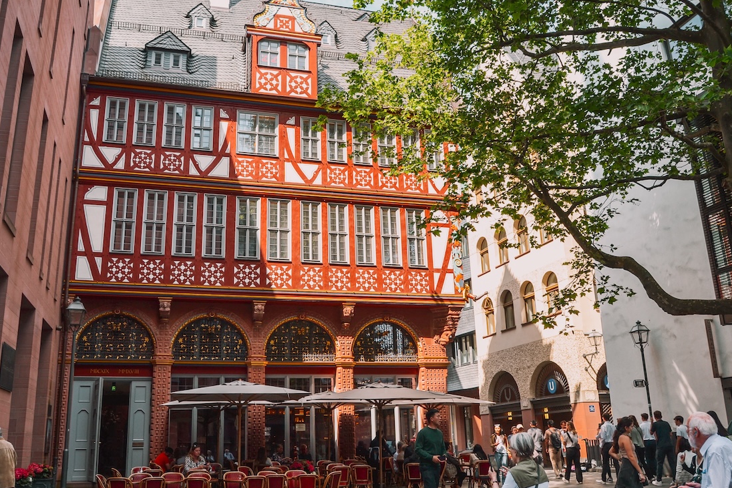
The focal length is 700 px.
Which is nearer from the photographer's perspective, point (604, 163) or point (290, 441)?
point (604, 163)

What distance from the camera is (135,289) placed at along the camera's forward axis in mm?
20791

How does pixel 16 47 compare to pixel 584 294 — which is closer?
pixel 16 47

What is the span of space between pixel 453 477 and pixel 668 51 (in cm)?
1270

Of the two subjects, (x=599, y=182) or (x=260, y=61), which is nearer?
(x=599, y=182)

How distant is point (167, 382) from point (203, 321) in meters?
2.17

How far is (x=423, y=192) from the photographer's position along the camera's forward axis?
81.1 feet

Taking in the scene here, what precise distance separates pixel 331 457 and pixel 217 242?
7753mm

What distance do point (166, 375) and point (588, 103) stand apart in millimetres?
14786

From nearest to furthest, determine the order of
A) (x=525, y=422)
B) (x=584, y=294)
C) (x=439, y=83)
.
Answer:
1. (x=584, y=294)
2. (x=439, y=83)
3. (x=525, y=422)

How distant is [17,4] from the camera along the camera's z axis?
11466 mm

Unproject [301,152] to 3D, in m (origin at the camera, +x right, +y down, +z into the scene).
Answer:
(-2.20, -3.12, 23.79)

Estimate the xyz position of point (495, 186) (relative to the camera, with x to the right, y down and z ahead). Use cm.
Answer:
(264, -118, 1432)

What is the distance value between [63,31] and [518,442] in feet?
52.4

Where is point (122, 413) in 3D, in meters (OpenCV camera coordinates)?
(-7.32, 5.10, 20.90)

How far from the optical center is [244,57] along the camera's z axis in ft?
87.0

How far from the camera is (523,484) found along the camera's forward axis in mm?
5638

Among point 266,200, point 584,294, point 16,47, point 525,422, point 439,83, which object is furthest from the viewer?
point 525,422

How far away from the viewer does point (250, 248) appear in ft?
73.4

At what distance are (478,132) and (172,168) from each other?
1181 cm

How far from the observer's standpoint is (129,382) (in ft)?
68.7

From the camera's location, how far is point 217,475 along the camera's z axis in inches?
643

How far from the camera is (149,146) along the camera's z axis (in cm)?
2226
